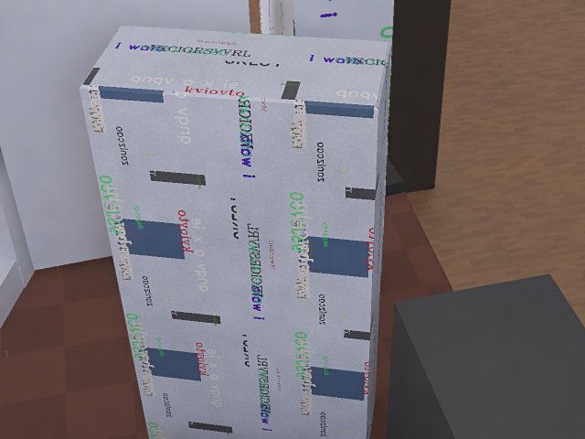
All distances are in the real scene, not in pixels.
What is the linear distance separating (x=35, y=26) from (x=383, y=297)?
0.194 m

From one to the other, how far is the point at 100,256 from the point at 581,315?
141.9 centimetres

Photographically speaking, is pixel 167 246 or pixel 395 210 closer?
pixel 167 246

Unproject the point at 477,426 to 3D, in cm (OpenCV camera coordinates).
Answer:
(5.4, 6.0, 27.2)

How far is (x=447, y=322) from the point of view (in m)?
0.304

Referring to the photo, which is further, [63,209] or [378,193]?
[63,209]

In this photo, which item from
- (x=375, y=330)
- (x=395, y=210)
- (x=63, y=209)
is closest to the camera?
(x=375, y=330)

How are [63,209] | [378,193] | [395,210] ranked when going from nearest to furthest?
1. [378,193]
2. [63,209]
3. [395,210]

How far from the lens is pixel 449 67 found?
2416mm

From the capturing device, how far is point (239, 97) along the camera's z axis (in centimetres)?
25.8

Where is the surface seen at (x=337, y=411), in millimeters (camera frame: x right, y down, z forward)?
(16, 69, 336)

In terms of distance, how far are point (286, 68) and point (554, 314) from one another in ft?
0.396

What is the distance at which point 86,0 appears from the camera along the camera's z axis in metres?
0.372

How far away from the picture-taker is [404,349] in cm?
30.9

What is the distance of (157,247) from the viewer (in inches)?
11.81

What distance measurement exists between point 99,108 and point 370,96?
0.256ft

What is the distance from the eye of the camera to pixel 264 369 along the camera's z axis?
329 millimetres

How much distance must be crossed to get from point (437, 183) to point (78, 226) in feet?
5.422

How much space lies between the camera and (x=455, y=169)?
6.803ft

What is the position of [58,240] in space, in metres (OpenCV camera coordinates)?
(-0.111, 0.010, 0.442)

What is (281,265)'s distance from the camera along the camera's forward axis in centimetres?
29.5

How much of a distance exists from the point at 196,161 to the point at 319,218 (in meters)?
0.041
